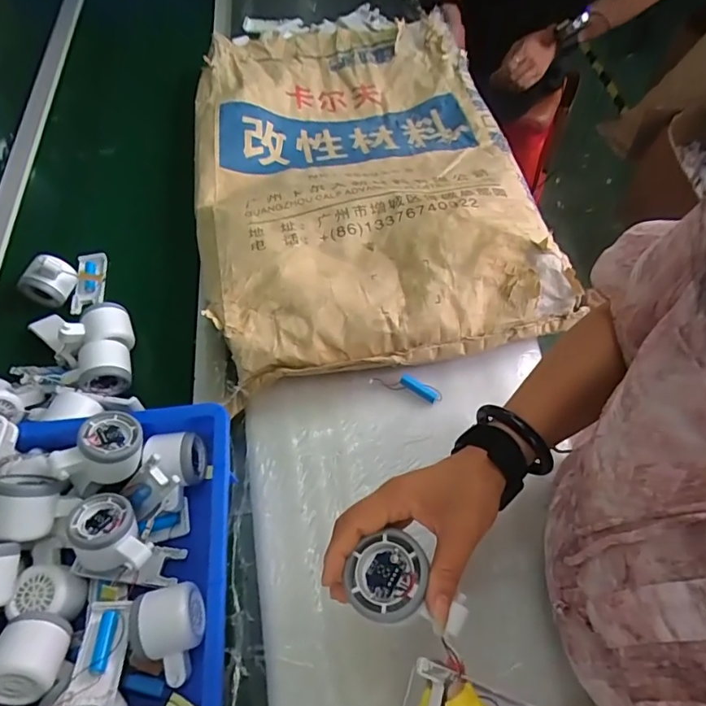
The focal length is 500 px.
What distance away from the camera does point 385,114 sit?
0.879 metres

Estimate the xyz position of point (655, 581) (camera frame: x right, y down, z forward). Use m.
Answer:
(0.164, 0.124, 0.264)

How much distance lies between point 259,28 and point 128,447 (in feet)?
2.948

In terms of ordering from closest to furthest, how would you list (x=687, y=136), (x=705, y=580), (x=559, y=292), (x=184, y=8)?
1. (x=705, y=580)
2. (x=559, y=292)
3. (x=184, y=8)
4. (x=687, y=136)

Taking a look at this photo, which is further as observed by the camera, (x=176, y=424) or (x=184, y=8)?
(x=184, y=8)

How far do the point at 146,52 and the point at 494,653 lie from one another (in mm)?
1457

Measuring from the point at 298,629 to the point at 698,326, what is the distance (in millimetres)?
436

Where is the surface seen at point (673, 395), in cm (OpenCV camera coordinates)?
(16.8, 2.2, 25.8)

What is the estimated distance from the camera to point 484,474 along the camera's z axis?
34.9cm

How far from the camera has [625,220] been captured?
1746 mm

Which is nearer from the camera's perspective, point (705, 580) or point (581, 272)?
point (705, 580)

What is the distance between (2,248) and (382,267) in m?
0.588

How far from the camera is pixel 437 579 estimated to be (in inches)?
12.37

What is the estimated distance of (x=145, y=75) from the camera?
1.298 metres

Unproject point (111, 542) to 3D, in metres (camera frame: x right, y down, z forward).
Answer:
(-0.229, 0.179, 0.469)

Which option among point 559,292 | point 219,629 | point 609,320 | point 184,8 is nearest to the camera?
point 609,320

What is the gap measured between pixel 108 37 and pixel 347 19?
25.72 inches

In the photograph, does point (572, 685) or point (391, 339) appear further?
point (391, 339)

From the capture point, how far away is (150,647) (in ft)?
1.463

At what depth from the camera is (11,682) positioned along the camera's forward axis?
419mm

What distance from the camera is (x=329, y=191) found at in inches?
26.70

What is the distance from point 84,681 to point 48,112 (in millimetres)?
922

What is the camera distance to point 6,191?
849 mm
